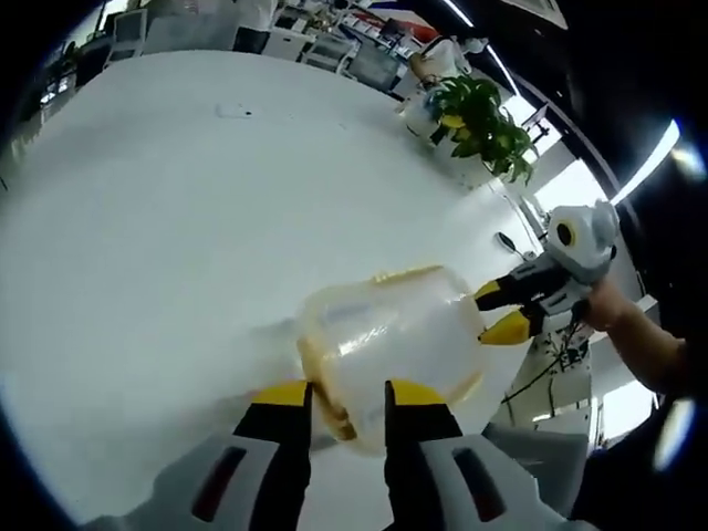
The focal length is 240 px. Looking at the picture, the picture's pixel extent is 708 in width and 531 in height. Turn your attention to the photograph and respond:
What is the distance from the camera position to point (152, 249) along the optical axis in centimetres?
15.1

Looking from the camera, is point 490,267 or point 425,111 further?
point 425,111

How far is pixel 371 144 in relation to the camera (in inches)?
17.68

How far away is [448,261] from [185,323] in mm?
372

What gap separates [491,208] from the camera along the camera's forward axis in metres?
0.74

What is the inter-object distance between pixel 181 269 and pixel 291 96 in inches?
18.33

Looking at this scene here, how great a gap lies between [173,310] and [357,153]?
389 millimetres

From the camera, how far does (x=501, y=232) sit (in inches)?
24.60

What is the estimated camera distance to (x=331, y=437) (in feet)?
0.52

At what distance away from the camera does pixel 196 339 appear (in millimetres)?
145

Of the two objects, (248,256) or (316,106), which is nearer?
(248,256)

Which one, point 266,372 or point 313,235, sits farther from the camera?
point 313,235

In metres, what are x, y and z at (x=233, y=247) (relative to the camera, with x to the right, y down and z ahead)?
(-0.108, -0.024, 0.196)

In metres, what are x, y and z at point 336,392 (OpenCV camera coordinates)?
(-0.007, 0.061, 0.109)

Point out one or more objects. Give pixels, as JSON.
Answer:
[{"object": "container", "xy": [393, 332]}]

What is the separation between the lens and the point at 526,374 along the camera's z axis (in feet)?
5.83

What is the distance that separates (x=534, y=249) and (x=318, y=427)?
4.239ft

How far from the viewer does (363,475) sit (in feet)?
0.49
